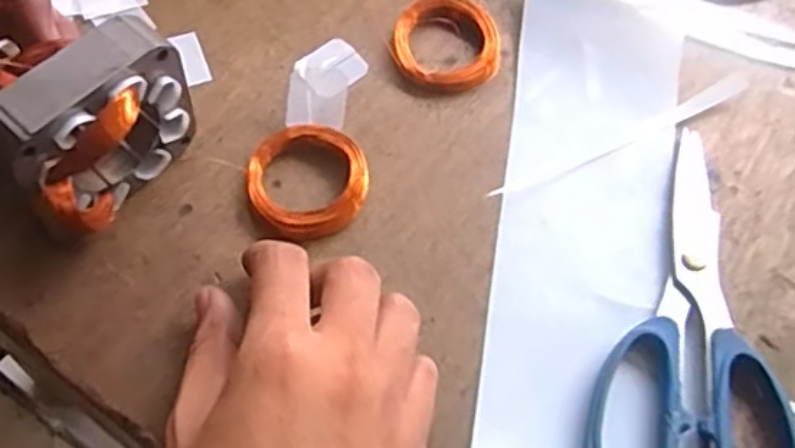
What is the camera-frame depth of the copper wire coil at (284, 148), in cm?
37.2
